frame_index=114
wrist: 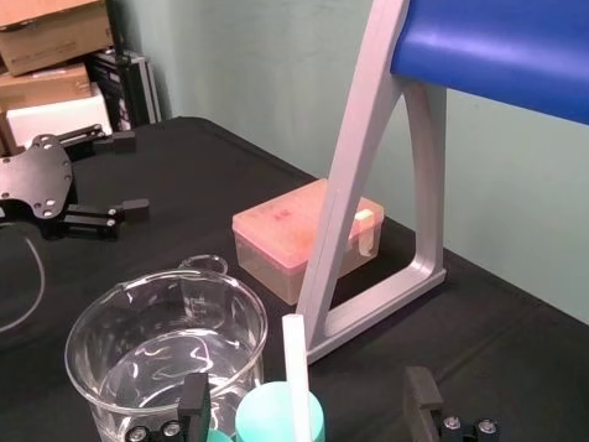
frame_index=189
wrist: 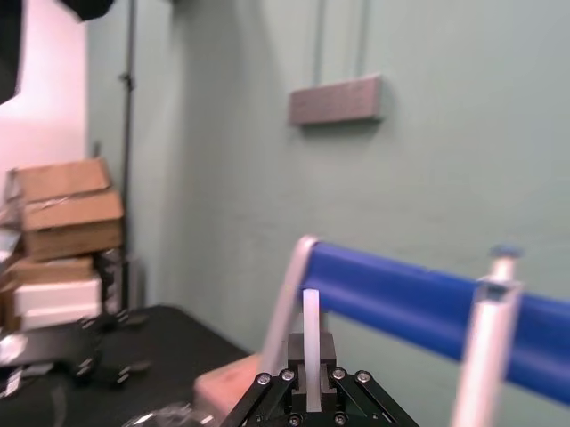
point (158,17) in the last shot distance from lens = 152.4 cm
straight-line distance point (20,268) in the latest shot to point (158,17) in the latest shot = 124.7 cm
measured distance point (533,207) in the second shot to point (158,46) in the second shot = 155.9 cm
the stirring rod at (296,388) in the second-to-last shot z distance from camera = 17.5 cm
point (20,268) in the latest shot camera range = 150.0 cm
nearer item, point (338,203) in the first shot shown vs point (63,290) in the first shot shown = point (338,203) in the first shot shown
